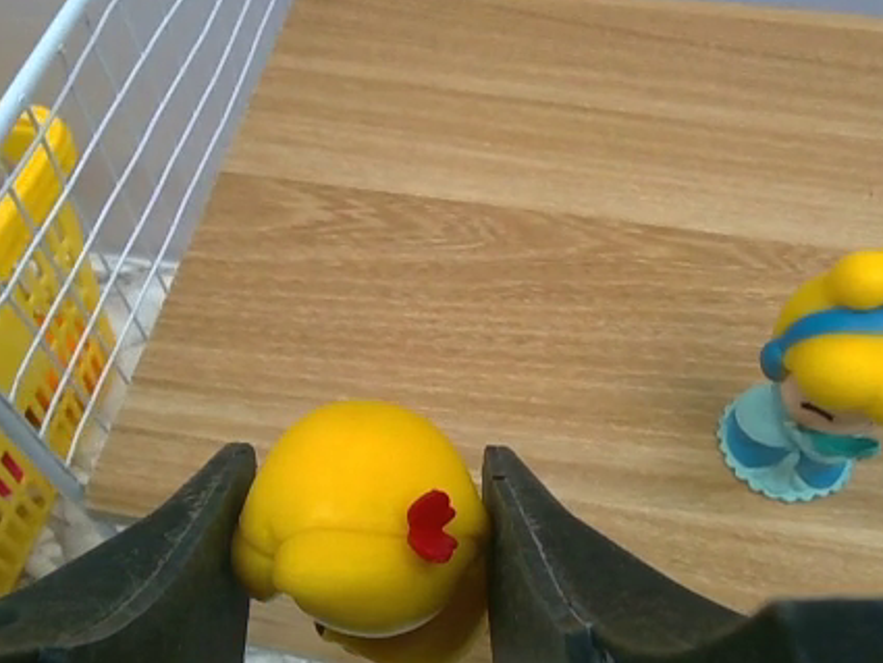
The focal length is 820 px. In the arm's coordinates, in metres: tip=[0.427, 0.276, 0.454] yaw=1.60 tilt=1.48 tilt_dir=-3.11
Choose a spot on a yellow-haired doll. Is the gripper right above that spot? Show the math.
Yellow-haired doll: pixel (360, 526)
Where the gripper would land: (371, 463)
Gap right in the picture ≈ 0.000 m
Gap up in the picture ≈ -0.025 m
Picture right, in the arm's axes = (cos(yaw), sin(yaw)) = (cos(1.60), sin(1.60)) = (-0.029, 1.000)
Picture up, in the arm's axes = (-sin(yaw), cos(yaw)) = (-1.000, -0.029)
Move = gap right · picture right + gap up · picture up = 0.000 · (-0.029, 1.000) + (-0.025) · (-1.000, -0.029) = (0.025, 0.001) m
Goal = tip + move = (0.427, 0.276) + (0.025, 0.001) = (0.452, 0.277) m
Distance to move = √(0.025² + 0.001²) = 0.025 m
Lined up (within 0.02 m)? 0.025 ≥ 0.02, so no
